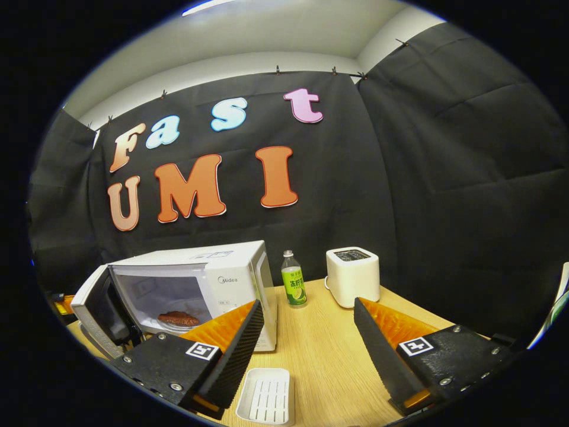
Prompt: From the camera's viewpoint, is the surface at (322,183) closer in than the surface at (299,360)? True or false?
Response: false

Prompt: What's the depth of the surface at (408,263) in this frame? Roughly is fine. Spell it out.
Response: seventy-seven centimetres

Prompt: i need the depth for the surface at (191,152)
Roughly is fine. Spell it out.
Response: eighty-three centimetres

Prompt: Depth reading at the surface at (211,330)? Roughly is fine. Spell it out.
Response: nine centimetres

Prompt: How far away from the viewer does the surface at (296,75) sit? Roughly is fine. Spell it out.
Response: ninety-one centimetres

Prompt: Camera distance of the surface at (374,120)? Roughly is fine. Spell it out.
Response: ninety-two centimetres

Prompt: how far is the surface at (191,152) from the surface at (299,360) in real life
Roughly is fine. Spell it out.
Response: one hundred one centimetres

